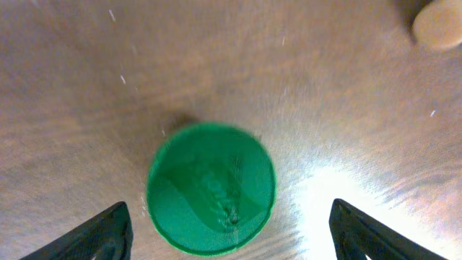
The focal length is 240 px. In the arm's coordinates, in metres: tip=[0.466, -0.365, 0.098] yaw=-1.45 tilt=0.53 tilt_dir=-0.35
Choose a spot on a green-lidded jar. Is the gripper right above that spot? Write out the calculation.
Green-lidded jar: pixel (211, 192)
Where the gripper would land: (216, 196)
Gap right in the image ≈ -0.003 m
Gap up in the image ≈ 0.002 m
Image right, in the arm's axes = (cos(yaw), sin(yaw)) = (cos(-1.45), sin(-1.45)) = (0.121, -0.993)
Image up, in the arm's axes = (-sin(yaw), cos(yaw)) = (0.993, 0.121)
Move = gap right · image right + gap up · image up = -0.003 · (0.121, -0.993) + 0.002 · (0.993, 0.121) = (0.002, 0.003) m
New position = tip + move = (0.466, -0.365) + (0.002, 0.003) = (0.468, -0.362) m
Length of the move = √(0.002² + 0.003²) = 0.004 m
Lined up (within 0.02 m)? 0.004 < 0.02, so yes
